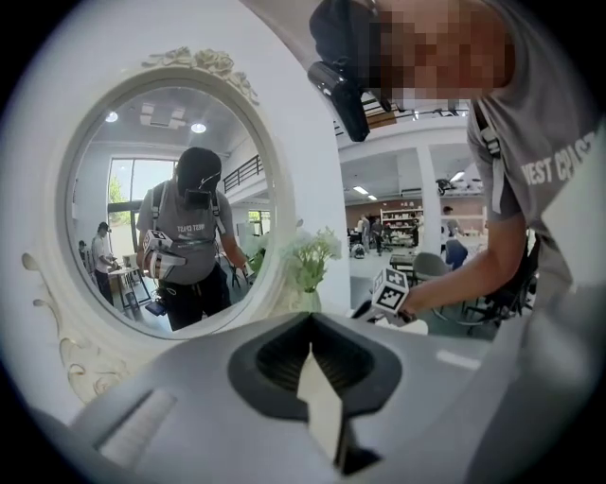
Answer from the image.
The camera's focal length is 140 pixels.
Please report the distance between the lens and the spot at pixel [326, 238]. Approximately 343 mm.
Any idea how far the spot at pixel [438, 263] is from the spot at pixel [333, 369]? Approximately 1870 mm.
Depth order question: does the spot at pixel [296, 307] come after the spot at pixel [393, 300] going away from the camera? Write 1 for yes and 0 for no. 1
